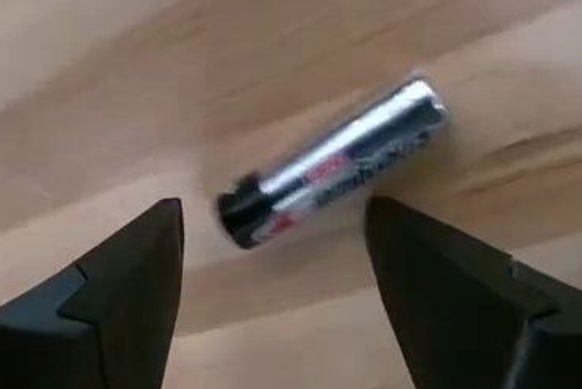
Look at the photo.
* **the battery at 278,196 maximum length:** 51 mm
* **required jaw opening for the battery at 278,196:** 12 mm
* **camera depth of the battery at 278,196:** 103 mm
